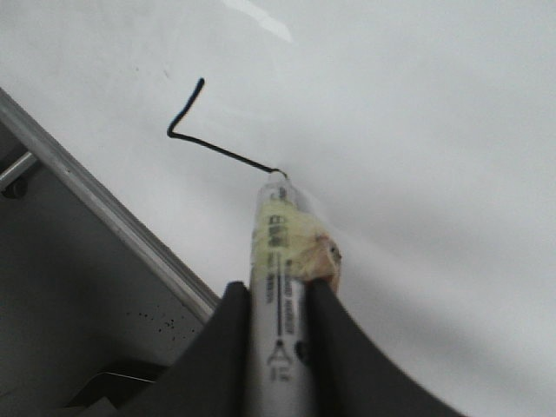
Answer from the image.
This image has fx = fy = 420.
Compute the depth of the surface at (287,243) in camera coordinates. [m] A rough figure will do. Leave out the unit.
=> 0.11
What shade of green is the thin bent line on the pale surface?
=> The thin bent line is black, not green.
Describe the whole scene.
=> A blurry, pale pen-like object with dark markings is held between dark gripper fingers over a smooth white surface. A thin black bent line extends from near its tip. At the lower left, the white surface ends at a metallic-looking edge, with a dark grey area beyond it.
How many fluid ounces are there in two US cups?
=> Two US cups equal 16 US fluid ounces.
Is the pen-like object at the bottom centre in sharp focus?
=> No, it's blurry.
